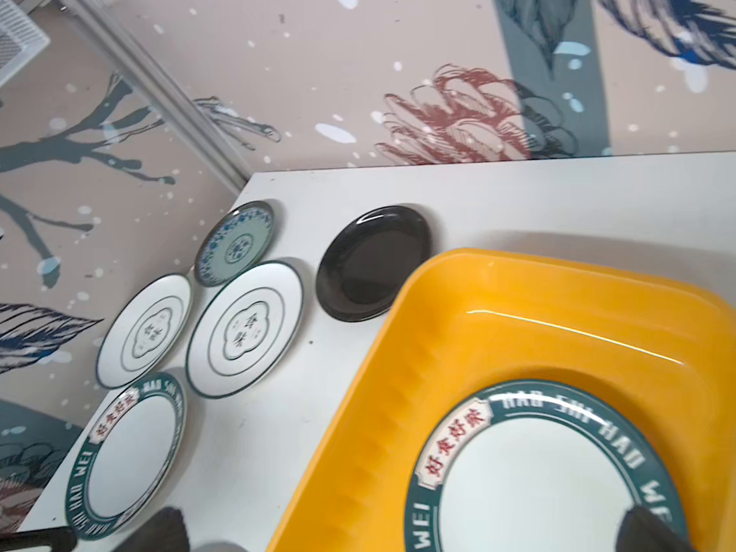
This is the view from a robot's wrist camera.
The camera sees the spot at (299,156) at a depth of 73.3 centimeters.
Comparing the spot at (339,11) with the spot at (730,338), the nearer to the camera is the spot at (730,338).
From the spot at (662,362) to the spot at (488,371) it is 13.1 centimeters.
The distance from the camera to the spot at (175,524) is 9.4 centimeters.
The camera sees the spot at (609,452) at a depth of 28.0 centimeters.
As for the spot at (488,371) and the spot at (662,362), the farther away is the spot at (488,371).
